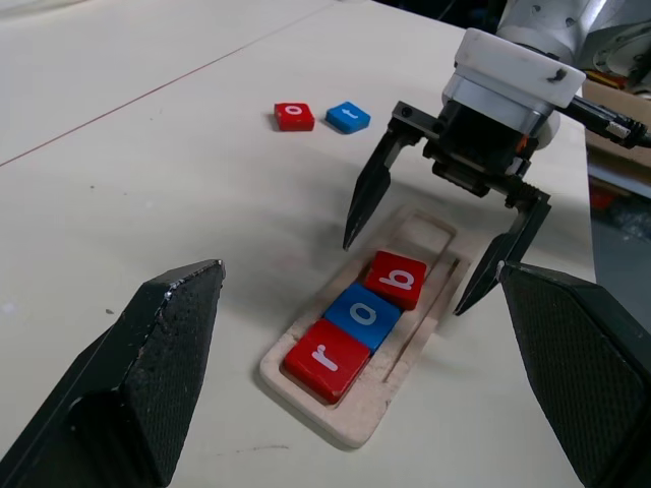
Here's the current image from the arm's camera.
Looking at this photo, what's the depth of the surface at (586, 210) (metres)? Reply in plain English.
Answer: About 0.354 m from the camera.
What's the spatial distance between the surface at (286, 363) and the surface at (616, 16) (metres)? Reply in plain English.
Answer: Straight line: 0.246 m.
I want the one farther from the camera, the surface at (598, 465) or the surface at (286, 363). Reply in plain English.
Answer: My answer is the surface at (286, 363).
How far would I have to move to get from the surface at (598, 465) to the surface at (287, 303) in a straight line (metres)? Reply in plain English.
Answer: Around 0.176 m, point to point.
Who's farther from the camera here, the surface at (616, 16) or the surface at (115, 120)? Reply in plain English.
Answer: Looks like the surface at (115, 120).
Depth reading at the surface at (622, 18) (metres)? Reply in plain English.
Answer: I'd say 0.206 m.
